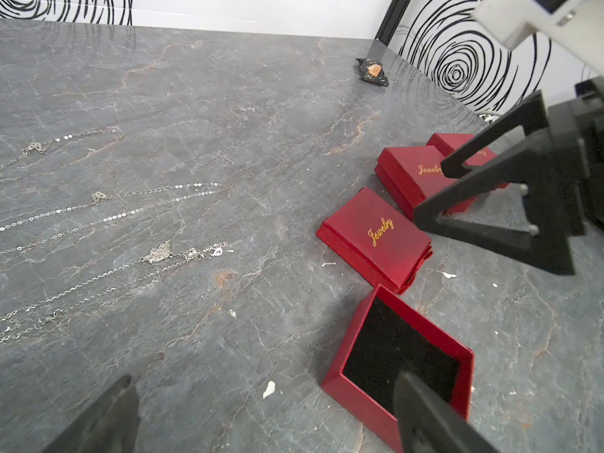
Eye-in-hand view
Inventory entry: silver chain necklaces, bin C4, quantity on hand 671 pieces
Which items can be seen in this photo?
Red boxes, silver chains, a small dark object with an orange patch, and parts of a black gripper are in view.
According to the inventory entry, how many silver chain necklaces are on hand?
There are 671 pieces on hand.
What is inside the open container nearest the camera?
A black padded insert is inside it.
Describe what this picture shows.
A robot gripper is over a grey marbled surface where silver chains are laid out on the left and red jewelry boxes sit on the right.
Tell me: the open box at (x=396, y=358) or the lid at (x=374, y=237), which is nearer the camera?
the open box
